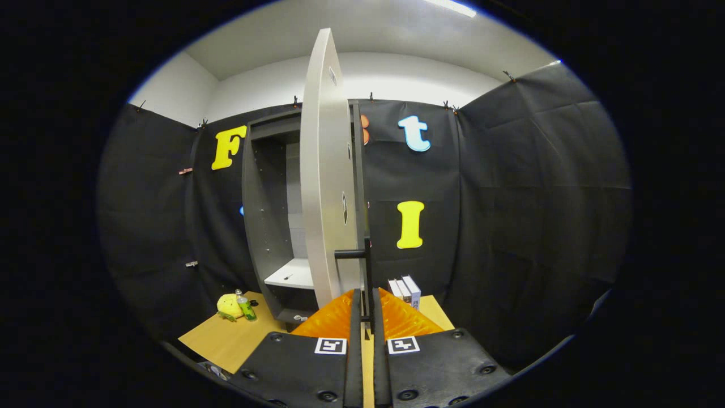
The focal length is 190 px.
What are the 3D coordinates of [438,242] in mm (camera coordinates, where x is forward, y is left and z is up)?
(1017, -414, -206)

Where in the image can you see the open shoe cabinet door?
(325,170)

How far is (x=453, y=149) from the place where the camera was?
39.46 inches

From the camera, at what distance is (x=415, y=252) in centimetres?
100.6

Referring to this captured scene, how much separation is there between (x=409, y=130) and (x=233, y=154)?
1037mm

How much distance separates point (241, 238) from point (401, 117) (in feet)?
3.994

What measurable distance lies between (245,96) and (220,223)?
101.7 cm

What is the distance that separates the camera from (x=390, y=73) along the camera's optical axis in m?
0.972

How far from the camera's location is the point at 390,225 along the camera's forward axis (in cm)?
98.0

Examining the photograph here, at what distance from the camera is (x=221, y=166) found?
811 millimetres

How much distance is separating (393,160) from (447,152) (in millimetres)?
355

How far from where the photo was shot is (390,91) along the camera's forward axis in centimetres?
98.0

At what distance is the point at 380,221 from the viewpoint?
3.187 ft

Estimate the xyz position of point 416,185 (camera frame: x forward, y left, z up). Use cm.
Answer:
(98.4, -27.1, 16.6)

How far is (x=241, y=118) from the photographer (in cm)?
81.0
